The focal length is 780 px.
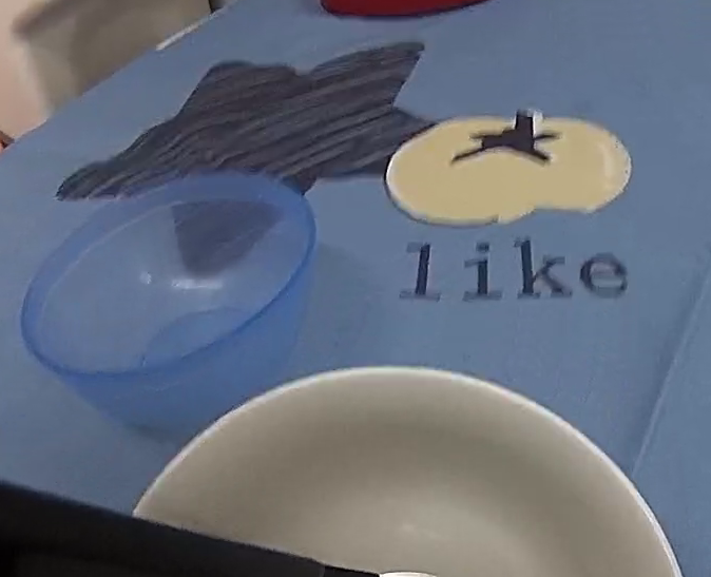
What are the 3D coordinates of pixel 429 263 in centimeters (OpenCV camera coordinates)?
(2.8, -1.0, 29.4)

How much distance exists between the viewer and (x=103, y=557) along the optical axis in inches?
2.33

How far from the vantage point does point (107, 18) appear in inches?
25.09

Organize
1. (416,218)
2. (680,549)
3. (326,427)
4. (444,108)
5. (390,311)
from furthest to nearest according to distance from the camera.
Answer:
(444,108)
(416,218)
(390,311)
(680,549)
(326,427)

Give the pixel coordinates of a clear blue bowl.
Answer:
(174, 301)

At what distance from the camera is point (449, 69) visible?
0.430 meters

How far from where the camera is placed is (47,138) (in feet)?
1.519

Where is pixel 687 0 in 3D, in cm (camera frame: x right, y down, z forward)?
(21.7, -20.5, 48.0)

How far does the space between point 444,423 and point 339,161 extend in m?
0.242

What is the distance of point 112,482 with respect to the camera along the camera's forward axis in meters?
0.240

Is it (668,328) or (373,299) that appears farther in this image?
(373,299)

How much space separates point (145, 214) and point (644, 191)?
19.7 centimetres

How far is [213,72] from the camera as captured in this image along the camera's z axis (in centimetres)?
48.6

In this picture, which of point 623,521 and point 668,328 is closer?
point 623,521

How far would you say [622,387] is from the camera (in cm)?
23.2

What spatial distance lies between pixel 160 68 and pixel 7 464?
0.334 meters

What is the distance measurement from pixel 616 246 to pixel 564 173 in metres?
0.055

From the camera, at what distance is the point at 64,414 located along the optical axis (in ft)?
0.884
